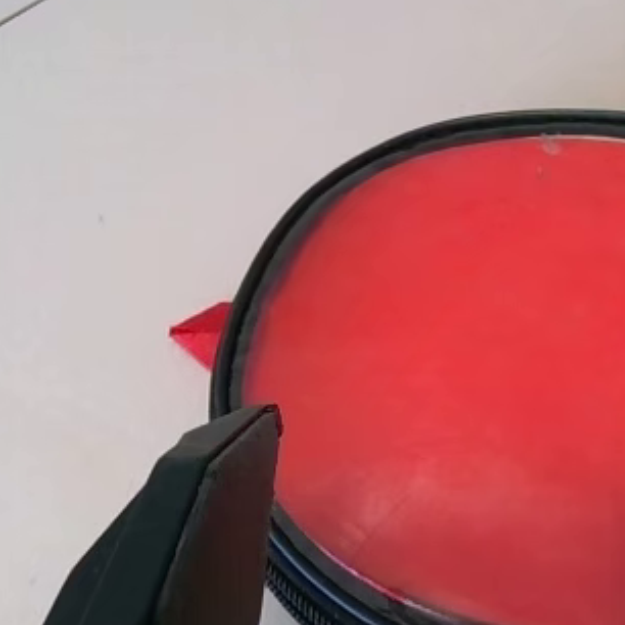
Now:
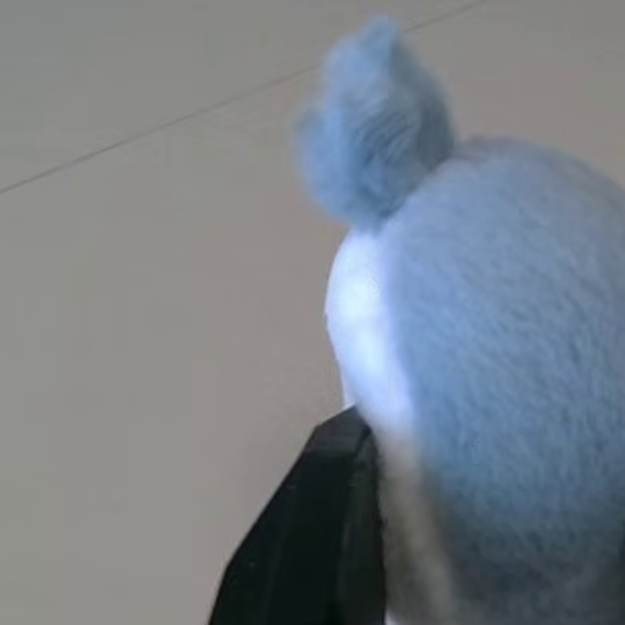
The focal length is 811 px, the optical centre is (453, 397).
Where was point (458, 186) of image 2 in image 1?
out of view
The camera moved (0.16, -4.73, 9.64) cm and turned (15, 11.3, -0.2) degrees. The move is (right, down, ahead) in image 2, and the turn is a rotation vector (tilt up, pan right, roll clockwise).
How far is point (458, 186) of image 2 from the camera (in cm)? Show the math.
Match in image 1: out of view, so can't triangulate
Depth by eye ~ 11.1 cm
